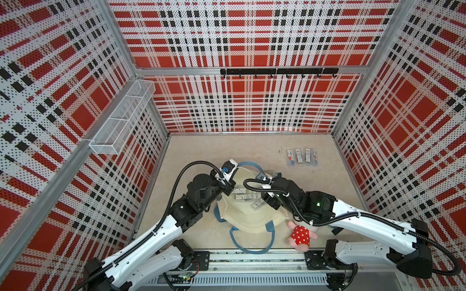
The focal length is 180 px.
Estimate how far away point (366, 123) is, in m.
0.961
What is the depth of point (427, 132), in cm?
64.7
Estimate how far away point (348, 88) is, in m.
1.013
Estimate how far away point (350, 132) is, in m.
1.110
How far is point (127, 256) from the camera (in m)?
0.428
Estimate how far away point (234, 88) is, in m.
1.014
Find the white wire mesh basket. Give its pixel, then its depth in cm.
(111, 139), 69.4 cm
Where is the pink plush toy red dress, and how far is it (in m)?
(301, 238), 0.752 m
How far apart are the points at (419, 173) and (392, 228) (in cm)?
41.6
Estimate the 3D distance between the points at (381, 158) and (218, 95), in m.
0.916
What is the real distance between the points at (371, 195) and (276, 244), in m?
0.579
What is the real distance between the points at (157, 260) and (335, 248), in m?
0.610
